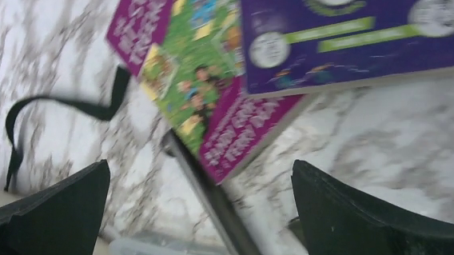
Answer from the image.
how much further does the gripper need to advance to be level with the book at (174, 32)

15.8 centimetres forward.

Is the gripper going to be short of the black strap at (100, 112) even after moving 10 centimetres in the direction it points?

yes

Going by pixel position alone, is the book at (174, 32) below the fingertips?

No.

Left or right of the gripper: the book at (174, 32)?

Hmm, left.

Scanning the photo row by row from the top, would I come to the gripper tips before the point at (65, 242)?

Yes.

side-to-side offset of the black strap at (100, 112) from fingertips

Looks like 13.0 centimetres to the left.

